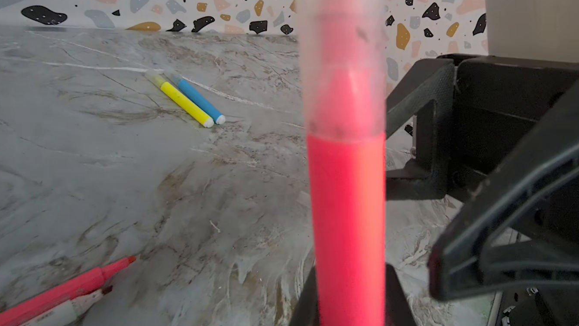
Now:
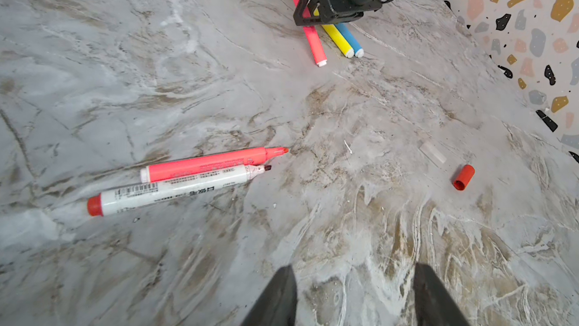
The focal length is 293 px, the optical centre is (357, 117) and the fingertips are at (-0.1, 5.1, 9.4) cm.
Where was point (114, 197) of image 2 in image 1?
out of view
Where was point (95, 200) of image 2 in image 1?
out of view
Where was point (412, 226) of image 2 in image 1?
[295, 285]
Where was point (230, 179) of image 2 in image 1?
out of view
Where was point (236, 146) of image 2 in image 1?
[60, 278]
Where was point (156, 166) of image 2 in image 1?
out of view
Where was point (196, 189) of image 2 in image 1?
out of view
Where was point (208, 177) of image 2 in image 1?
out of view
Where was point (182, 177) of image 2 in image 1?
out of view
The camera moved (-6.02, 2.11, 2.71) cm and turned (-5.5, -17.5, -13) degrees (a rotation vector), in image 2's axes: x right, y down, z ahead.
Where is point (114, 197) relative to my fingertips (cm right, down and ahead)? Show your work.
In image 1: out of view, so can't triangulate
Estimated depth ~ 20.9 cm
Right of the camera ~ -17.4 cm
Down from the camera ~ 5.2 cm
Offset = (right, down, depth) - fingertips = (-17.4, 5.2, 20.9) - (-0.1, 5.1, 9.4) = (-17.3, 0.1, 11.5) cm
Would the fingertips close on that exact spot? no
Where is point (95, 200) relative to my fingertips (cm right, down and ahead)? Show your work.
In image 1: out of view, so can't triangulate
Estimated depth ~ 20.4 cm
Right of the camera ~ -18.3 cm
Down from the camera ~ 5.3 cm
Offset = (right, down, depth) - fingertips = (-18.3, 5.3, 20.4) - (-0.1, 5.1, 9.4) = (-18.2, 0.2, 11.0) cm
Would the fingertips close on that exact spot? no
